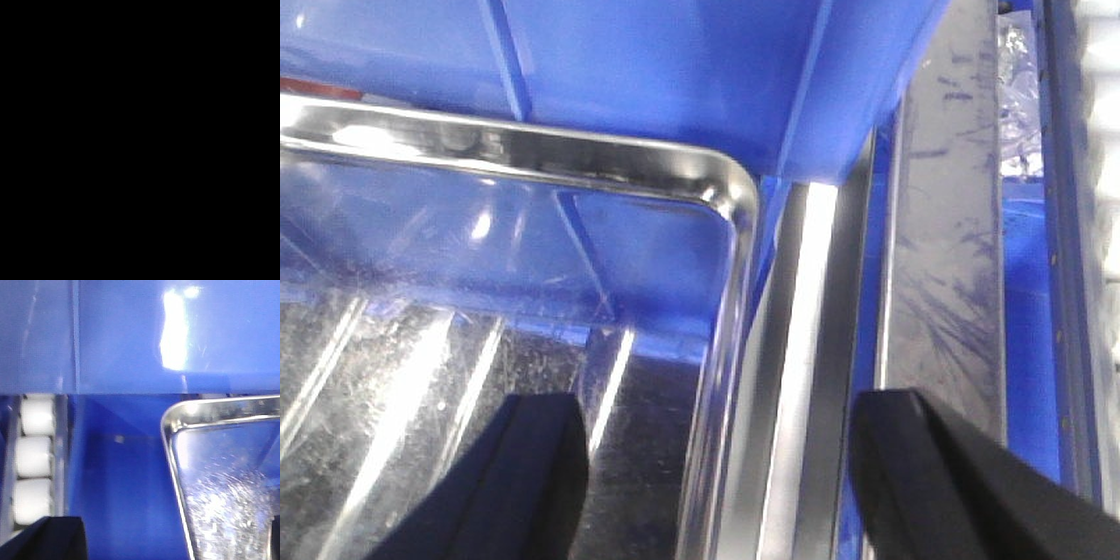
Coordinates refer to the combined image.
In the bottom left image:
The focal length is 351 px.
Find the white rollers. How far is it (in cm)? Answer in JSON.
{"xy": [34, 457], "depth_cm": 28.3}
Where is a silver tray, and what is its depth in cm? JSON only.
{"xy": [274, 404], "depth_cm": 31.6}
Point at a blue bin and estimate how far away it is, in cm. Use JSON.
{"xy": [125, 494], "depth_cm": 81.1}
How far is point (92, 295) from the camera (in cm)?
21.8
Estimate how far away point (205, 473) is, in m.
0.308
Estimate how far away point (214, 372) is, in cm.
32.5
